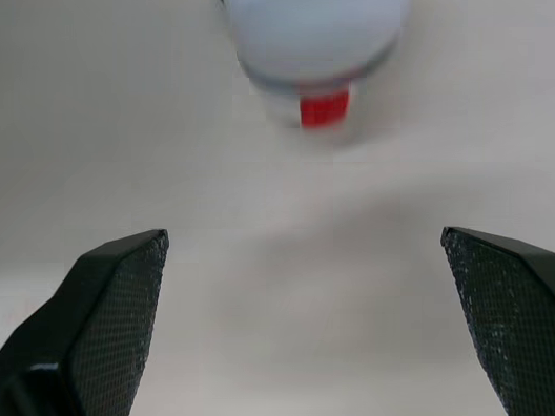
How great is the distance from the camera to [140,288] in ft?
0.27

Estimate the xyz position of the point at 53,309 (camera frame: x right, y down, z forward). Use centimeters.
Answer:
(-3.4, 1.5, 6.2)

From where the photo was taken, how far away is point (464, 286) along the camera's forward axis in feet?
0.31

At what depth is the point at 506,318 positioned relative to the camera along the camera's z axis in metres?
0.08

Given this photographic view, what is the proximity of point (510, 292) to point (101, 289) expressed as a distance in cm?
7.2

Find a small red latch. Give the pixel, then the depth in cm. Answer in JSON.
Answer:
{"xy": [325, 109], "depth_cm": 14.1}

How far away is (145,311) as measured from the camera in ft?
0.28

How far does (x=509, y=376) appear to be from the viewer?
0.250 feet

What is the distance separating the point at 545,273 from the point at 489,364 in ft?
0.08

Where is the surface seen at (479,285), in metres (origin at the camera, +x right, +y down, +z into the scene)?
(0.043, 0.016, 0.087)

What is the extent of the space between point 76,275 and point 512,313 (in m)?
0.08

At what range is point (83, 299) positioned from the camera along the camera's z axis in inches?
2.49

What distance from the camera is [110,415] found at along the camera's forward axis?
6.7cm

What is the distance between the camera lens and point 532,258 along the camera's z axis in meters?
0.07
